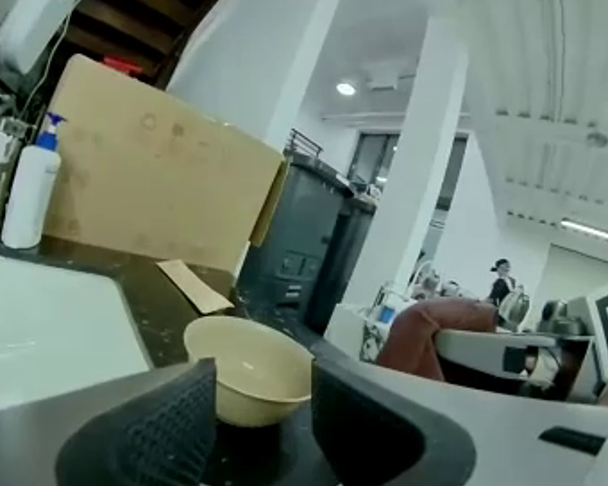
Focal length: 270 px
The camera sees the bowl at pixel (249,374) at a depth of 23 cm.
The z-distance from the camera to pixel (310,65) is 91 cm.
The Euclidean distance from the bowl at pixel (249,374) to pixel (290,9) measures 136 cm.
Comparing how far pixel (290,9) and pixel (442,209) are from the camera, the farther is pixel (442,209).
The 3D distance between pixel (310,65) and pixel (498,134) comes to 318 cm.
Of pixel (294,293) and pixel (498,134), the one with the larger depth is pixel (498,134).
